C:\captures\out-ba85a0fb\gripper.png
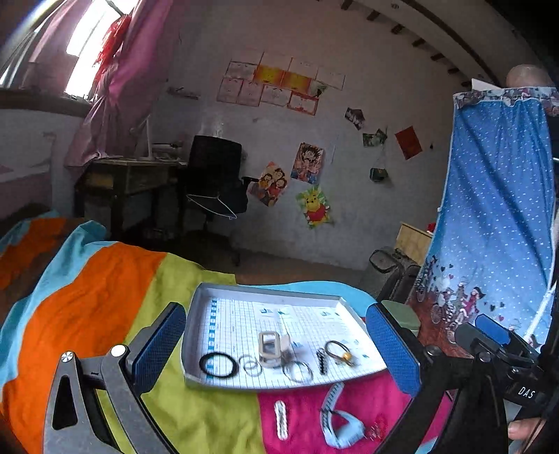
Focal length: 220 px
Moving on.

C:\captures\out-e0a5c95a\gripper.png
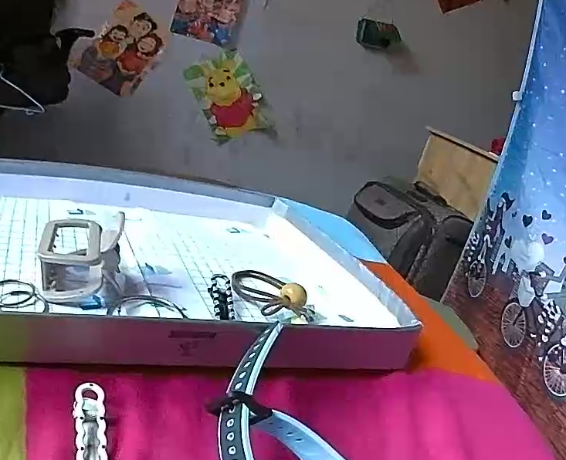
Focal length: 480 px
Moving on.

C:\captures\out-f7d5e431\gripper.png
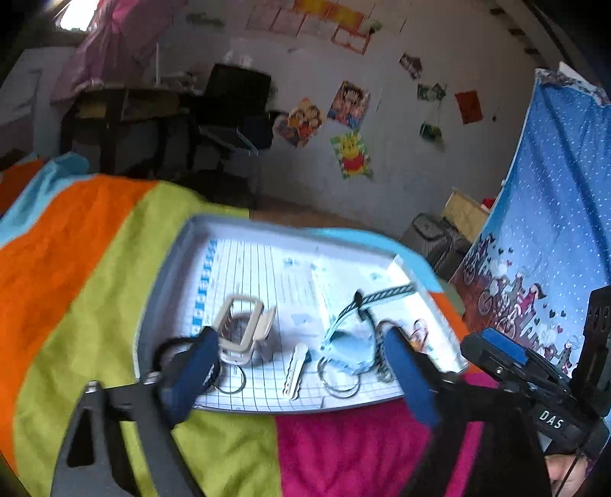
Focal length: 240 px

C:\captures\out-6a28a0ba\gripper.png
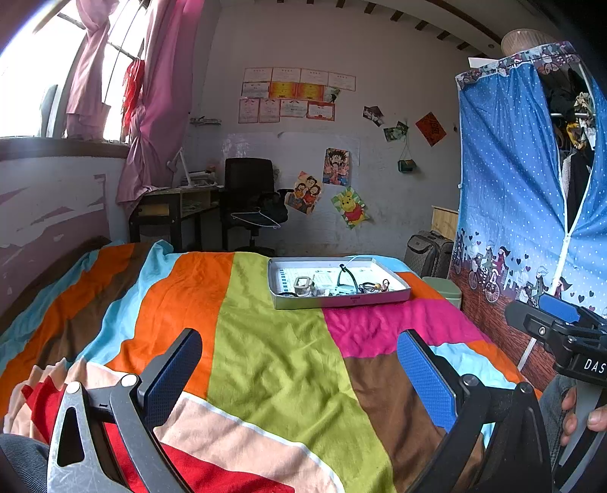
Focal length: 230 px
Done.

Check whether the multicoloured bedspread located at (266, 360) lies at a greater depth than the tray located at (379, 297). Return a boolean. false
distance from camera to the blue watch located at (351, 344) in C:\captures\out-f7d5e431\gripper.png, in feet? It's about 0.7 ft away.
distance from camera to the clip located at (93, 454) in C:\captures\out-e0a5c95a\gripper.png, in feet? 0.6 ft or so.
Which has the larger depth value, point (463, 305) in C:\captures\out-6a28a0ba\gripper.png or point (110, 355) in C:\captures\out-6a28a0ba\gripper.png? Point (463, 305) in C:\captures\out-6a28a0ba\gripper.png sits farther back.
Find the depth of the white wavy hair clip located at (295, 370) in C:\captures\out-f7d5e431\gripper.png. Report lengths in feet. About 0.7 ft from the camera.
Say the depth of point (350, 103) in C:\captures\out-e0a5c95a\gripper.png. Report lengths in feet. It's roughly 7.4 ft from the lens.
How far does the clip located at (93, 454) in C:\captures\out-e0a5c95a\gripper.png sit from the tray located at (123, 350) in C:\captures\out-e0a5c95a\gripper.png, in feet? ~0.2 ft
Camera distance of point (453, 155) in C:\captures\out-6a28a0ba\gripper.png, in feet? The depth is 7.1 ft.
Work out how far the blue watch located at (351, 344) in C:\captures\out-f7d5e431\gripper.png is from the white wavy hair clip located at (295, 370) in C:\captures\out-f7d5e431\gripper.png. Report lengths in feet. The distance is about 0.2 ft.
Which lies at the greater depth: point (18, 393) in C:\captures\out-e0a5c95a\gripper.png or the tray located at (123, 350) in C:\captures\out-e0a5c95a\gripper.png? It would be the tray located at (123, 350) in C:\captures\out-e0a5c95a\gripper.png.
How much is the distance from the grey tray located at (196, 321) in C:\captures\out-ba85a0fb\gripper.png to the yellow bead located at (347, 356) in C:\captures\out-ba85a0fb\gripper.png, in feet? About 0.9 ft apart.
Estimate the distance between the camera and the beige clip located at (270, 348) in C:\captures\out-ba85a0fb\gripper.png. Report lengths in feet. That's 1.1 ft.
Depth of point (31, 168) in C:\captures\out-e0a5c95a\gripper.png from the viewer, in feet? Point (31, 168) in C:\captures\out-e0a5c95a\gripper.png sits about 1.3 ft away.
